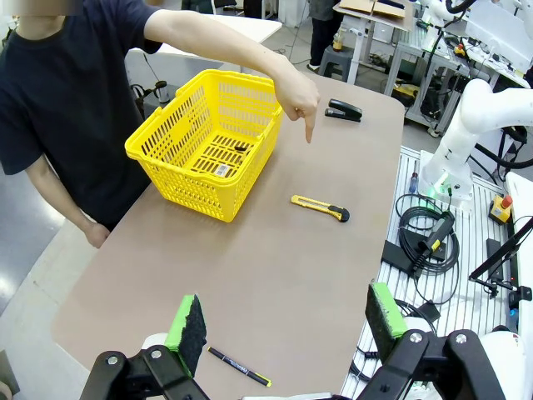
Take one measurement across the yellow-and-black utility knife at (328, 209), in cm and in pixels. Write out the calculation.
True size ≈ 14.6 cm
Opposite edges: (292, 196), (349, 217)
Size in pixels = √((349 - 292)² + (217 - 196)²) = 61 px
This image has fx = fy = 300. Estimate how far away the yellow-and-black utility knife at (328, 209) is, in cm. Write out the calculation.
Distance from the camera = focal length · true size / size in pixels = 300 · 14.6 / 61 = 71.8 cm
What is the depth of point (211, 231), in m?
0.668
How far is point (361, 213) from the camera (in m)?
0.707
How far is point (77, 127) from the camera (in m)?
0.561
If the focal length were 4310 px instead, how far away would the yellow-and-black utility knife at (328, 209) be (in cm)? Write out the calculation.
Distance from the camera = focal length · true size / size in pixels = 4310 · 14.6 / 61 = 1031.6 cm
